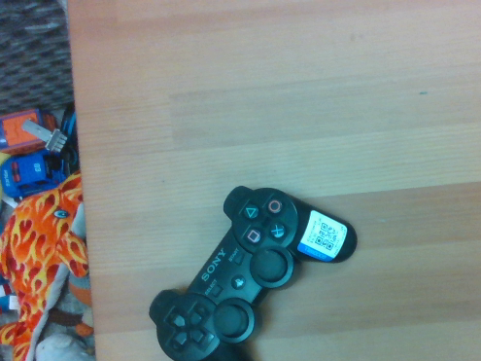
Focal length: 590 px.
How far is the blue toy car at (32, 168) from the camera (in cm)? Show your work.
Actual size ≈ 5.6 cm
Endpoints: (29, 154), (38, 192)
Size in pixels = √((38 − 29)² + (192 − 154)²) = 39 px
Depth = focal length × actual size / size in pixels = 590 × 5.6 / 39 = 84.7 cm
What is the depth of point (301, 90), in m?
0.43
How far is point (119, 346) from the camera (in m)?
0.43
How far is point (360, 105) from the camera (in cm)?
43.1
